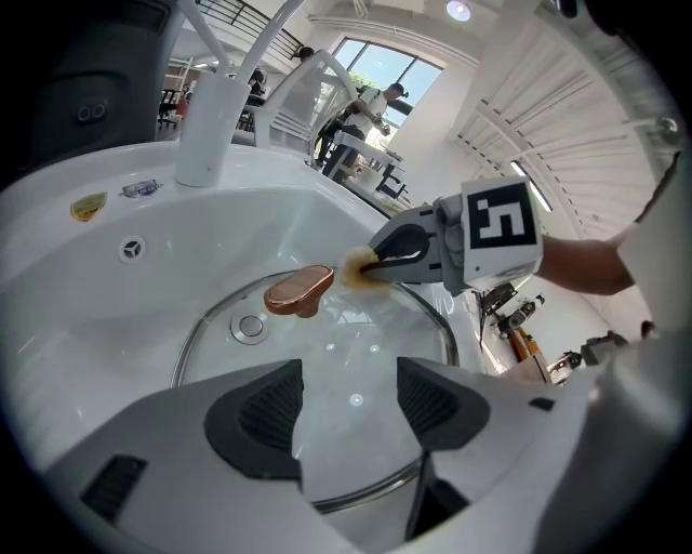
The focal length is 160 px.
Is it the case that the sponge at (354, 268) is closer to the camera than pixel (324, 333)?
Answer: Yes.
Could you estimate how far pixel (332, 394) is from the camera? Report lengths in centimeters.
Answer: 21.3 centimeters.
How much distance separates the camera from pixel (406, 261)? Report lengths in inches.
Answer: 7.2 inches.
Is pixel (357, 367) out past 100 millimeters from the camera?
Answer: Yes.
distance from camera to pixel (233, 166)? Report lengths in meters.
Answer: 0.173 meters.
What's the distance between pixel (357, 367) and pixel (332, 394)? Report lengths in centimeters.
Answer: 6.4 centimeters.
